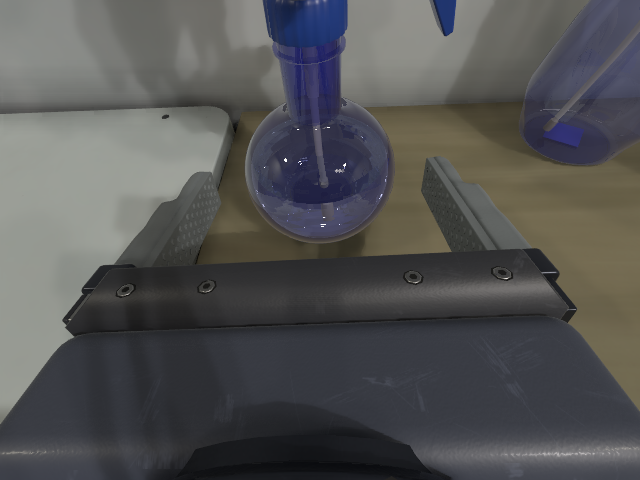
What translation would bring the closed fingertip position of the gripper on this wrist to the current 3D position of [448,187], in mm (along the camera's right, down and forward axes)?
(56, 9, -33)

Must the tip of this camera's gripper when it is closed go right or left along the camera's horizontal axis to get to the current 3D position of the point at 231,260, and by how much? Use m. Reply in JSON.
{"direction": "left", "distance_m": 0.058}

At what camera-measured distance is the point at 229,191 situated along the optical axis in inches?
9.20

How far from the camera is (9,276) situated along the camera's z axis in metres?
0.188

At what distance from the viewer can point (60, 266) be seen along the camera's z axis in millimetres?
190

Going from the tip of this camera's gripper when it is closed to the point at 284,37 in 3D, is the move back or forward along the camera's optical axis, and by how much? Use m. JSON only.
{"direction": "back", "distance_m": 0.049}

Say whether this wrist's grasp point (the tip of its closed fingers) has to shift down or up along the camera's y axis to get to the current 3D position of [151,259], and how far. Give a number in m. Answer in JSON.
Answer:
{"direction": "down", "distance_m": 0.038}

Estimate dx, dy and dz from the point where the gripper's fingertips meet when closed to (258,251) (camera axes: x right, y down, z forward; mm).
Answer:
(-40, 39, 40)

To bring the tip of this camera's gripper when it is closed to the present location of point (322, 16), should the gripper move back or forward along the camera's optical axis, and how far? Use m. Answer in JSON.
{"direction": "back", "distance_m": 0.055}

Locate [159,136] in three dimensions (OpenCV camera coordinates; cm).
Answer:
(-13.9, -8.9, 25.9)

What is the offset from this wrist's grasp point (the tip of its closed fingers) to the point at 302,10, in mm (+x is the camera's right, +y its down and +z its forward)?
(-5, -47, -58)

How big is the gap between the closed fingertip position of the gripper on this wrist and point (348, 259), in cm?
9.1

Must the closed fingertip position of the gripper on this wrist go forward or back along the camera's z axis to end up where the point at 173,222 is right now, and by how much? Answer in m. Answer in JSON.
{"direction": "back", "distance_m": 0.039}

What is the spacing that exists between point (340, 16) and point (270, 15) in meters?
0.026

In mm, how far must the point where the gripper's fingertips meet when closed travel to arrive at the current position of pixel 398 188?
87

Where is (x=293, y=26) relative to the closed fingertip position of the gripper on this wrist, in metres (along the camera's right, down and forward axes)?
(-0.009, -0.045, -0.053)

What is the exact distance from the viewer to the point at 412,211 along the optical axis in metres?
0.212

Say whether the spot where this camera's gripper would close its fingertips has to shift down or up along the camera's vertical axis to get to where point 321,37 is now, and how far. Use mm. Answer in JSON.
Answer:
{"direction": "up", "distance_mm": 43}
